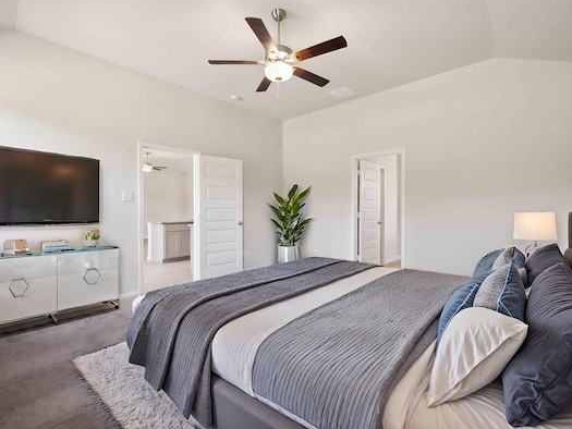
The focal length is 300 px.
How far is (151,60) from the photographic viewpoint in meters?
3.55

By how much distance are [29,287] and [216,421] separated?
260 cm

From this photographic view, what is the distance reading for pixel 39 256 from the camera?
113 inches

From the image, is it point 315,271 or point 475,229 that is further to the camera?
point 475,229

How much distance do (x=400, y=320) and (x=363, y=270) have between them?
1214 mm

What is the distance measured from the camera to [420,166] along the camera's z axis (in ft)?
13.9

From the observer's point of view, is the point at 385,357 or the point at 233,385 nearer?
the point at 385,357

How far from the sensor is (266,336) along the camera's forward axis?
1378mm

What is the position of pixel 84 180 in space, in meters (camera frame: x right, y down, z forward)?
(-2.37, -0.40, 3.40)

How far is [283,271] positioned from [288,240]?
294 cm

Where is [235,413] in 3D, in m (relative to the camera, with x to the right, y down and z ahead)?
(-0.22, 0.88, 1.31)

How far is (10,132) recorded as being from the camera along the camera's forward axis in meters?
2.93

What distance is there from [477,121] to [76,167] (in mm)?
4876

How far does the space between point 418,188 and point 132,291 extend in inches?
164

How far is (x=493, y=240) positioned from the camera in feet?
12.1

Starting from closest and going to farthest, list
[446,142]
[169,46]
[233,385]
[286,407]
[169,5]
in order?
[286,407] → [233,385] → [169,5] → [169,46] → [446,142]

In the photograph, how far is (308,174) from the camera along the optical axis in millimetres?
5561

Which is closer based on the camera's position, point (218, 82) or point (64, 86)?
point (64, 86)

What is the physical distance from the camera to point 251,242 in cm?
538

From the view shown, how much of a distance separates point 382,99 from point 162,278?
459cm

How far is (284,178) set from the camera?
5937 mm

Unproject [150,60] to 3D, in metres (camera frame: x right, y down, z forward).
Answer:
(-1.66, -1.89, 3.55)

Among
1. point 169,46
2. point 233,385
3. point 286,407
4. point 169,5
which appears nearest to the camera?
point 286,407
